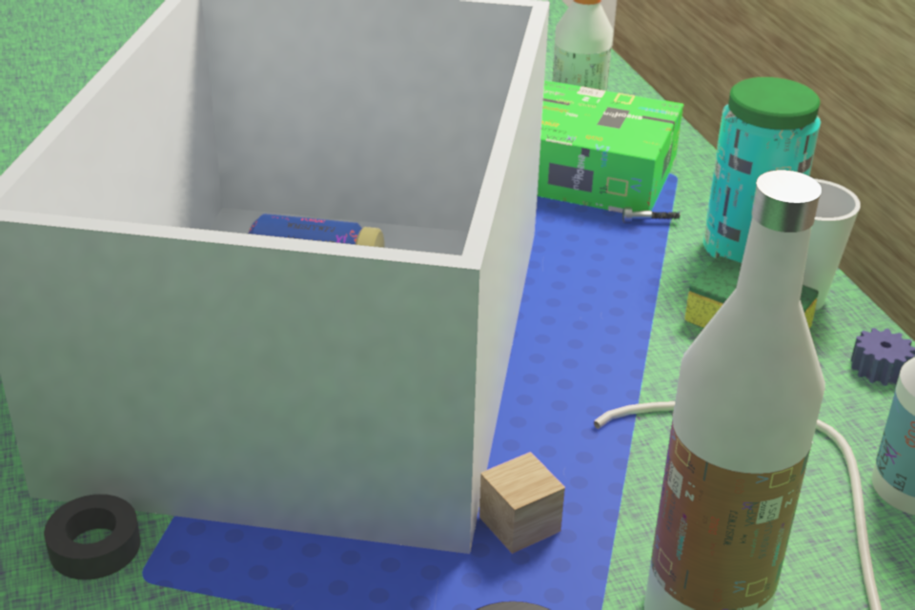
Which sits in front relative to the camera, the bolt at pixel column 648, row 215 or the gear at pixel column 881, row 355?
The gear sits closer.
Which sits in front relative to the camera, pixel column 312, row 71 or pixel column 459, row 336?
Pixel column 459, row 336 sits closer.
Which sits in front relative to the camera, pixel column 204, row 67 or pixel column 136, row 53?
Pixel column 136, row 53 sits closer.
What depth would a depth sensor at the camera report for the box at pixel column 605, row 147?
I'd say 114.6 cm.
